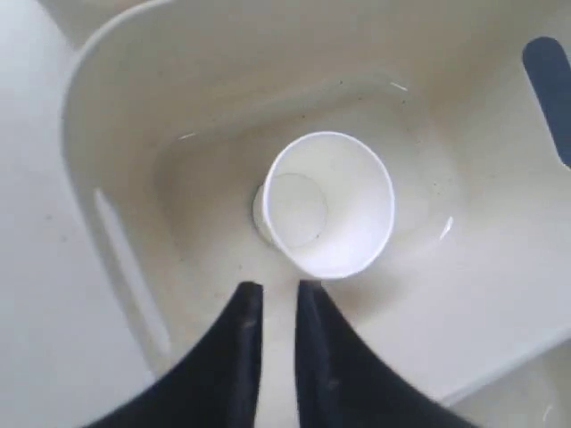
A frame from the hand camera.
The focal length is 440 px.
Give me the range from the camera to the spot at pixel x=197, y=268. (Unit: inches) Round it.
11
Tell me how far into the scene the spot at pixel x=187, y=311 sits, measured from the camera. (Unit: inches) Round it.
11
Work out how far the spot at pixel x=207, y=302 is from the camera's viewpoint. (Unit: inches) Round it.
11
Of the spot at pixel x=213, y=377 and the spot at pixel x=244, y=238, which is a longer way from the camera?
spot at pixel x=244, y=238
Where along the depth axis is the spot at pixel x=474, y=135, counting from the camera? (Unit: inches) Round it.
12
